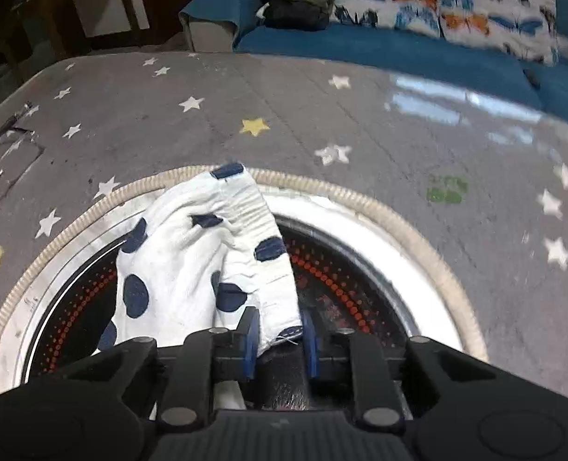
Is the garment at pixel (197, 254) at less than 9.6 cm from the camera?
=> nope
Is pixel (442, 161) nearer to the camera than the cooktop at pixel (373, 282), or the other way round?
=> the cooktop at pixel (373, 282)
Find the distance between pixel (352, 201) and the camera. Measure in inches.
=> 8.9 in
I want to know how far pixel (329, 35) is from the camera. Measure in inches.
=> 46.1 in
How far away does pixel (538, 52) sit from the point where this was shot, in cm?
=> 107.5 cm
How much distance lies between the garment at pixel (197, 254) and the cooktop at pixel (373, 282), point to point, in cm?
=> 10.0 cm
